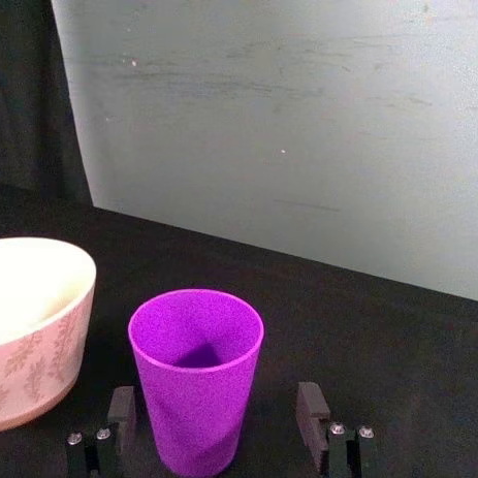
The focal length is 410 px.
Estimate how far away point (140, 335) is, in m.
0.207
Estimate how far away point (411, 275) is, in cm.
67.3
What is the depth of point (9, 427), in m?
0.248
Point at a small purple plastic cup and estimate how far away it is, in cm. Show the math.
Pixel: (194, 338)
Edges: (164, 463), (205, 289)
Apparent size = sqrt((205 - 164)^2 + (463 - 289)^2) = 179 px
True size: about 9.6 cm
Distance = focal length * true size / apparent size = 410 * 9.6 / 179 = 22.0 cm
